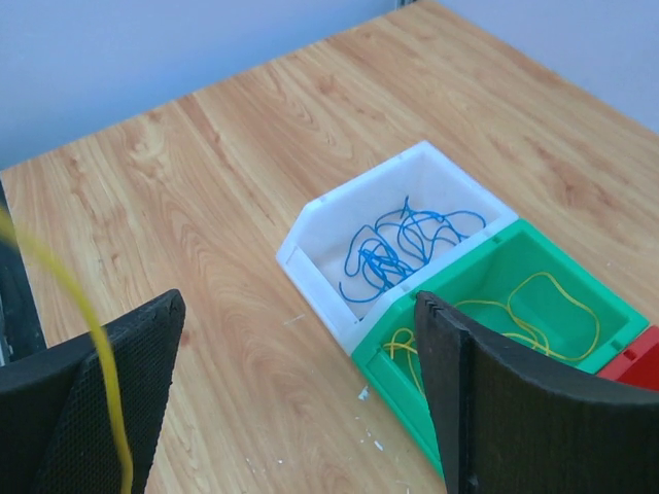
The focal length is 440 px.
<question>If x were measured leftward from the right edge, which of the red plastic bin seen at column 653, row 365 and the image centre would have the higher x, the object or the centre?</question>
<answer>The centre</answer>
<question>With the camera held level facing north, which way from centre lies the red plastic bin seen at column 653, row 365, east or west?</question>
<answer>East</answer>
